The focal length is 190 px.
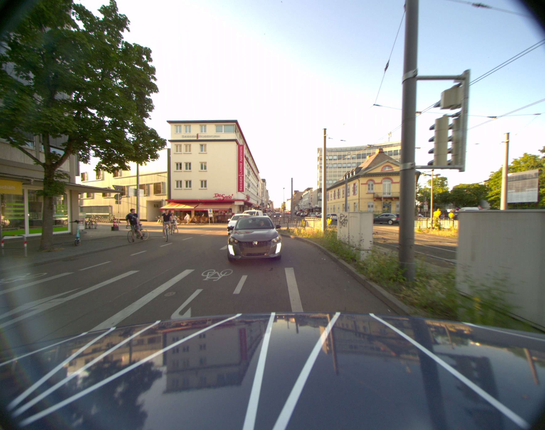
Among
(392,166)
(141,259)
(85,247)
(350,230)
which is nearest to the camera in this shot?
(350,230)

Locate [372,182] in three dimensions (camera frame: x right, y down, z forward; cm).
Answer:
(2110, -742, 4090)

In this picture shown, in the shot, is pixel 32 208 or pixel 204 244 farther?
pixel 32 208

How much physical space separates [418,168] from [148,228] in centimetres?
2410

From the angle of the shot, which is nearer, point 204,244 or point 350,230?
point 350,230

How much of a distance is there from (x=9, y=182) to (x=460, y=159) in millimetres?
16567

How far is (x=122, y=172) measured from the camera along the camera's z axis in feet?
35.3

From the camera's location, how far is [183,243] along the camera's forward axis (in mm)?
10733

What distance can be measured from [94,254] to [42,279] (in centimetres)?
321

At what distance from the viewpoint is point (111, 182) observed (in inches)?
1442

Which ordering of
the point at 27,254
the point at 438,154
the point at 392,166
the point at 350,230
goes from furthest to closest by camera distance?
1. the point at 392,166
2. the point at 27,254
3. the point at 350,230
4. the point at 438,154

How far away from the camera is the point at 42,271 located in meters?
6.04

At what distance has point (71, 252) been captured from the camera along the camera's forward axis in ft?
27.6

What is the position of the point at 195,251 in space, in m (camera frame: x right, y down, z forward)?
(-3.53, 1.55, 8.67)

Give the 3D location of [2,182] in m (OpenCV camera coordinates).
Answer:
(-12.06, -1.52, 8.51)

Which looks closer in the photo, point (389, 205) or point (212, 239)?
point (212, 239)

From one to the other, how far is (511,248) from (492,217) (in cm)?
3356

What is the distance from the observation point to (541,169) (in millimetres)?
38613

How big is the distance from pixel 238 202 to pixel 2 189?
21357 mm

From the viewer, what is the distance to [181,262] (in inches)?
265

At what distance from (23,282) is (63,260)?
238 cm

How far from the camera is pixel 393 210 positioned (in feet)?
119

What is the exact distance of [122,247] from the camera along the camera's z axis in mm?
9663
